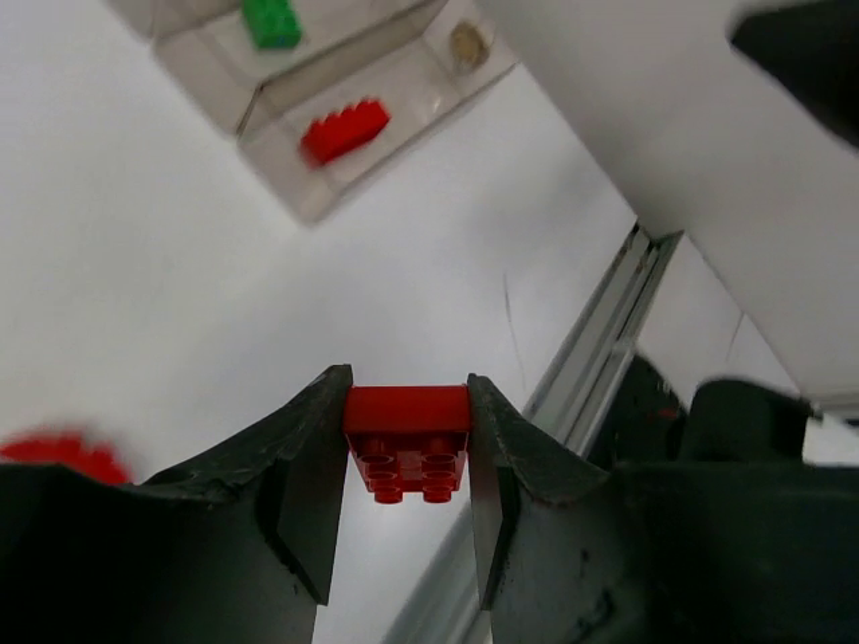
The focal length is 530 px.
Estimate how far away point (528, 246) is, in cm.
48.5
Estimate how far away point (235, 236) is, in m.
0.340
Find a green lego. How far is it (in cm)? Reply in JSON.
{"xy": [273, 20], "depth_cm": 37.3}
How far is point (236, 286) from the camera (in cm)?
33.3
